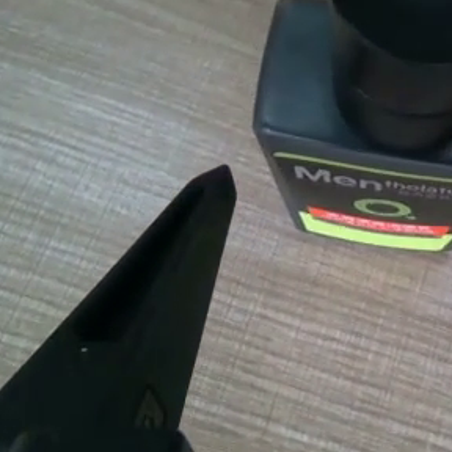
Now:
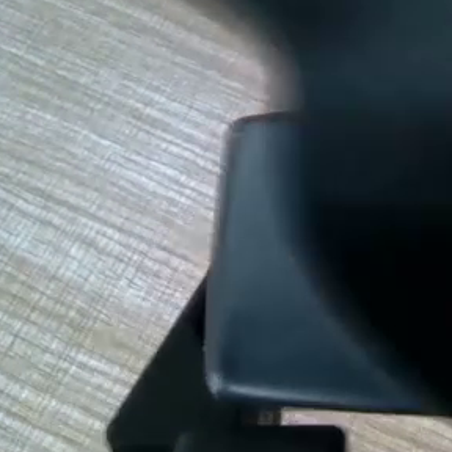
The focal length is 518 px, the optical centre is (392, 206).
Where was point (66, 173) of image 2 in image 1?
[25, 108]
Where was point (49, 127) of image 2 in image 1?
[7, 74]
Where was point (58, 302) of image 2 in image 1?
[30, 205]
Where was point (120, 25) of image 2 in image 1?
out of view
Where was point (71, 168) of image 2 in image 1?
[29, 104]
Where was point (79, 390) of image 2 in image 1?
[53, 267]
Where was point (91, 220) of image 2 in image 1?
[50, 142]
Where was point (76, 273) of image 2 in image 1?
[41, 183]
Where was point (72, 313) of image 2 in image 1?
[42, 212]
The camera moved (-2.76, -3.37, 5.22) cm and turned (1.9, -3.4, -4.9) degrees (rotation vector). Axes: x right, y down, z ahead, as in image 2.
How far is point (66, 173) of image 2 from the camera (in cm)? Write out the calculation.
Same point in image 1: (25, 108)
Lens distortion: small
Corrected for the turn = (25, 108) rotated by (-1.9, 3.4, 4.9) degrees = (80, 101)
Parallax in y = 101 - 173 = -72 px
Pixels from centre = 101 - 206 = -105 px
Depth = (focal length · move down - pixels from centre · move ahead) / parallax = (518 · (-3.37) - (-105) · 5.22) / (-72) = (-1745.66 - (-548.1)) / (-72) = -1197.56 / (-72) = 16.6 cm
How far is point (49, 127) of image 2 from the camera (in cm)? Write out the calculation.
Same point in image 1: (7, 74)
Lens distortion: small
Corrected for the turn = (7, 74) rotated by (-1.9, 3.4, 4.9) degrees = (67, 68)
Parallax in y = 68 - 127 = -59 px
Pixels from centre = 68 - 206 = -138 px
Depth = (focal length · move down - pixels from centre · move ahead) / parallax = (518 · (-3.37) - (-138) · 5.22) / (-59) = (-1745.66 - (-720.36)) / (-59) = -1025.3 / (-59) = 17.4 cm
